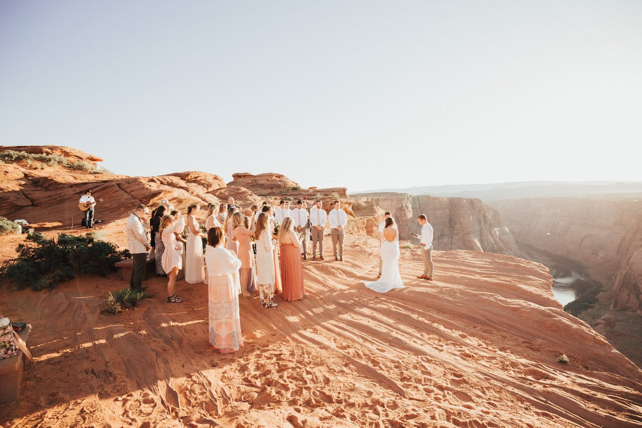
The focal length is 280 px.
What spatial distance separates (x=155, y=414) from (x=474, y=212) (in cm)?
6561

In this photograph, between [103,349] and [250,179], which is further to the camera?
[250,179]

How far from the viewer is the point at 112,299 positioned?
6324mm

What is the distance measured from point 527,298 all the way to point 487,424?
21.3 ft

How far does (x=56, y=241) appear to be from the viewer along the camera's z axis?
30.0 ft

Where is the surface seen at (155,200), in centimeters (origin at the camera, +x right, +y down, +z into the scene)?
(-890, -72, 1525)

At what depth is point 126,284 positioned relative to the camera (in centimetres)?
773

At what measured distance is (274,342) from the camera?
18.4 feet

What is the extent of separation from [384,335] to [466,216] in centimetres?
5855

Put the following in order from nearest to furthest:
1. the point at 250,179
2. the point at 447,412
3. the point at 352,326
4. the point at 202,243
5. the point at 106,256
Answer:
the point at 447,412, the point at 352,326, the point at 106,256, the point at 202,243, the point at 250,179

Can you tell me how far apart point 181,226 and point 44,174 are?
16.1 meters

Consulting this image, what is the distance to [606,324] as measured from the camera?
2491cm

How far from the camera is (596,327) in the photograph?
24859 millimetres

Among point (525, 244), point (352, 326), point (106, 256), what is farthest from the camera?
point (525, 244)

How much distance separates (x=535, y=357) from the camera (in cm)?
570

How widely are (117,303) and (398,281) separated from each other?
24.6ft

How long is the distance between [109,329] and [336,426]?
486 centimetres

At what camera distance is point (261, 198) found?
23375 mm

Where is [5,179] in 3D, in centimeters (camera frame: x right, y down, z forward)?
(-1663, -181, 1495)

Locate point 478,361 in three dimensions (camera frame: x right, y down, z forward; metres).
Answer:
(2.91, 2.74, 5.26)

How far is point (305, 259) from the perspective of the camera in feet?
37.8
